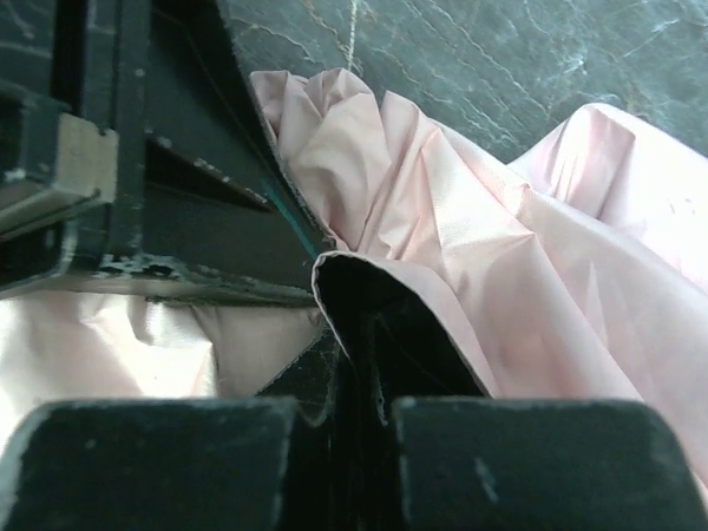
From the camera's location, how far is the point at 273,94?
16.2cm

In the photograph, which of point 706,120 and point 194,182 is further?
point 706,120

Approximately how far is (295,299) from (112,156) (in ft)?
0.21

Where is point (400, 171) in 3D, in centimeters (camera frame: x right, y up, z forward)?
(1.6, 3.1, 15.3)

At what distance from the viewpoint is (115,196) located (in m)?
0.06

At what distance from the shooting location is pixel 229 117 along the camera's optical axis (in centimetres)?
10.7

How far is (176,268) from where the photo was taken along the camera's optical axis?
7.6 cm

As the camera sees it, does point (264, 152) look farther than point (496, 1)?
No

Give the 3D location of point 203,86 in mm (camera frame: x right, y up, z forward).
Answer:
(-33, 39, 101)

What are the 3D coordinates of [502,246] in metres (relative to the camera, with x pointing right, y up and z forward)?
(0.046, 0.006, 0.144)

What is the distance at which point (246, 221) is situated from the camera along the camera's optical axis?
4.19 inches

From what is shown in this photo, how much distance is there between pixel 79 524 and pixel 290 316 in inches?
4.49

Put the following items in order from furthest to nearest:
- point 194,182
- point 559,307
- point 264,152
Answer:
1. point 559,307
2. point 264,152
3. point 194,182

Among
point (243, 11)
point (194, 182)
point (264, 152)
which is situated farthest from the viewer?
point (243, 11)

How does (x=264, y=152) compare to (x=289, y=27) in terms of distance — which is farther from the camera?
(x=289, y=27)

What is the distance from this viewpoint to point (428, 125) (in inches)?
6.09

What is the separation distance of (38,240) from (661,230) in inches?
6.73

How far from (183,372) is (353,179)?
0.254 ft

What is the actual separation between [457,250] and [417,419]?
0.12 meters

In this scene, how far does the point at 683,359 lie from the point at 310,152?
13.2 cm

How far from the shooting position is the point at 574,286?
147mm

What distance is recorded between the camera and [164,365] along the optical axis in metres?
0.12

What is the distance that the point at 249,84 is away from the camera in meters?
0.11
